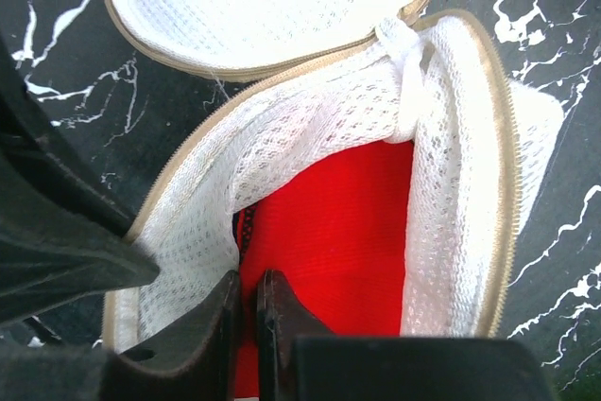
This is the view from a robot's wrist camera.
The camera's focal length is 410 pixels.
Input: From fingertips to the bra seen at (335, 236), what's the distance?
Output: approximately 36 mm
